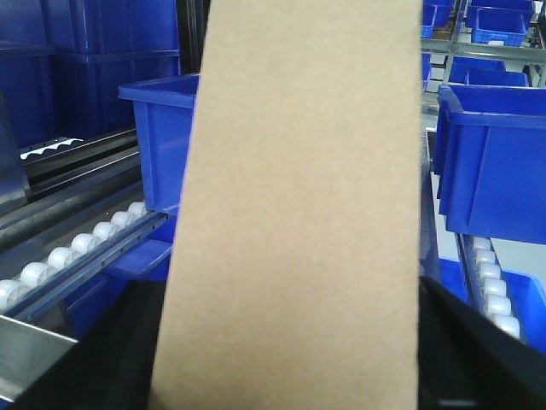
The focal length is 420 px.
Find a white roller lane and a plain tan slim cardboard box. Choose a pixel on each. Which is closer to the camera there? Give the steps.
White roller lane: pixel (68, 252), depth ≈ 48.4 cm
Plain tan slim cardboard box: pixel (299, 196), depth ≈ 8.7 cm
Compare the depths: 8.7 < 48.4
Closer to the camera: plain tan slim cardboard box
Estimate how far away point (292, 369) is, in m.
0.081
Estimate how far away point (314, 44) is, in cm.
9.2
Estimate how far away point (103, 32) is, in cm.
82.7
